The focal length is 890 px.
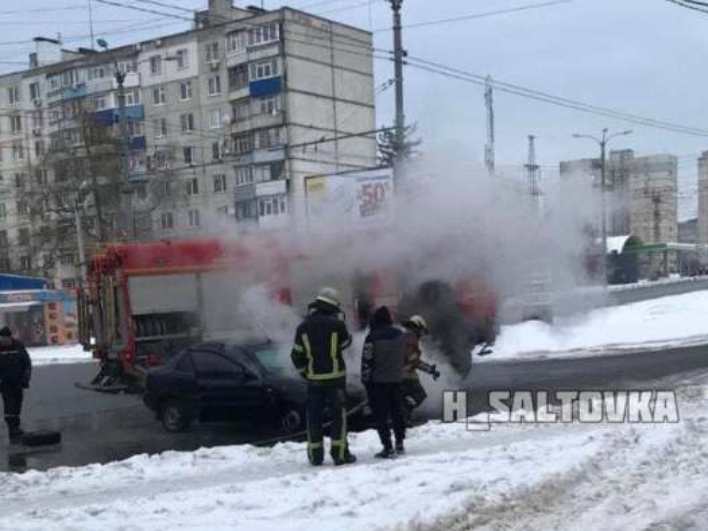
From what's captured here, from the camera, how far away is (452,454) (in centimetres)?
848

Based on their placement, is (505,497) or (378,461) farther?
(378,461)

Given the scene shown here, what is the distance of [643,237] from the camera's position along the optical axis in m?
65.4

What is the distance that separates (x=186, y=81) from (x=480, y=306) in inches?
1793

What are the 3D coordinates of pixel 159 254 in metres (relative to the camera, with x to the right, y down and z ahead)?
(-3.54, -0.21, 16.20)

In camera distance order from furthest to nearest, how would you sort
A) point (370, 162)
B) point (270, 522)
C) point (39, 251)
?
point (39, 251), point (370, 162), point (270, 522)

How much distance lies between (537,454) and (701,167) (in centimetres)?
5457

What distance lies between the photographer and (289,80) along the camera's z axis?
167ft

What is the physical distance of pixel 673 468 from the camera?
7.73m

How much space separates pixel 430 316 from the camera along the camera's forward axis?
13439 mm

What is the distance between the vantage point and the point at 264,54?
168 ft

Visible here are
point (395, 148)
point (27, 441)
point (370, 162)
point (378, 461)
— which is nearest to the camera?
point (378, 461)

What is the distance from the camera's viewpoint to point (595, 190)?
49.6ft

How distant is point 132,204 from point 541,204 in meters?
28.8

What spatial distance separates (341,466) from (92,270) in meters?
10.5

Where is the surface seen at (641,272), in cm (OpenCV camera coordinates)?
(2228, 56, 6951)

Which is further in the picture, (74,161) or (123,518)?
(74,161)

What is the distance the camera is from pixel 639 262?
65.5 metres

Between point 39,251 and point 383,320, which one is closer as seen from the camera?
point 383,320

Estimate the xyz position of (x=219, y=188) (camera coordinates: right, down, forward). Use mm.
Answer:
(-7962, -4581, 52410)

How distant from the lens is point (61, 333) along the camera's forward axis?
1558 inches

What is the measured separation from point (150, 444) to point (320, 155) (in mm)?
35044

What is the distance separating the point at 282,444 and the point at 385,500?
141 inches
